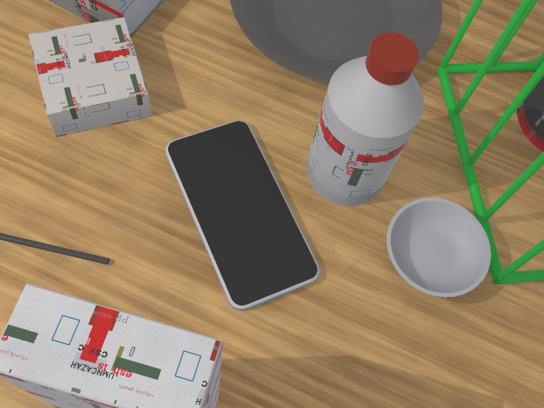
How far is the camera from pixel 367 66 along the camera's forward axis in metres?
0.38

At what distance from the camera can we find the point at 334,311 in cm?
45.1

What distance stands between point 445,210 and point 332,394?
0.17 metres

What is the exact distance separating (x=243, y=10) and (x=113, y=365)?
37.6cm

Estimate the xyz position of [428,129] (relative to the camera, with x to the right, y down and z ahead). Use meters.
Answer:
(0.136, -0.065, 0.530)

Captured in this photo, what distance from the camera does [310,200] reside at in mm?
489

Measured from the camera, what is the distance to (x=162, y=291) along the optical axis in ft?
1.46

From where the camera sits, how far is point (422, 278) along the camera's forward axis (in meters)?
0.46

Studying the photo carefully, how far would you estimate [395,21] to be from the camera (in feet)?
1.88

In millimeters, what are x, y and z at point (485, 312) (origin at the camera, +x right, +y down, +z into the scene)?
(163, 83, 461)

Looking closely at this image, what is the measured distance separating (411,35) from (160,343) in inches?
15.97

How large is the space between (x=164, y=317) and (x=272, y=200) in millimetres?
121

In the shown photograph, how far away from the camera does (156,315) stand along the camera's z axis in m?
0.44

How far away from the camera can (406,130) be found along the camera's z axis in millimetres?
400

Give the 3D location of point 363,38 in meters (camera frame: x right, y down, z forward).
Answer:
(0.083, -0.151, 0.562)

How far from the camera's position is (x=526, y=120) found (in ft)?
1.71
